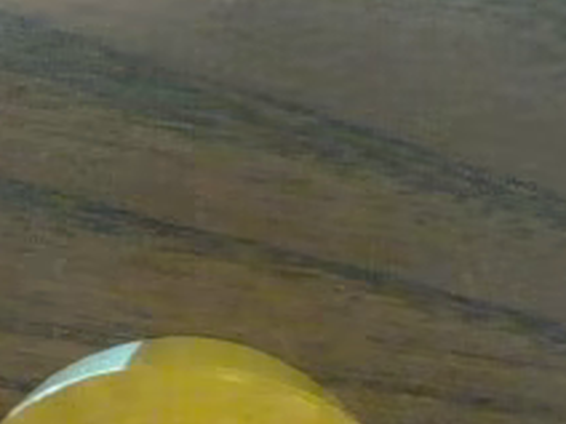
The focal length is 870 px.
What is the depth value of the surface at (457,193)? Answer in a sentence.
The camera is 4.2 in from the surface at (457,193).
i need the depth for the surface at (6,161)
Answer in a sentence.
I'd say 4.0 in.
Please determine how far apart the surface at (238,308) and the surface at (500,329) are. Tell me briefly.
Estimated: 1.2 in.
Report the point-to-point distance between the surface at (311,25) and the surface at (14,81). Tell me briefly.
Approximately 1.4 in.
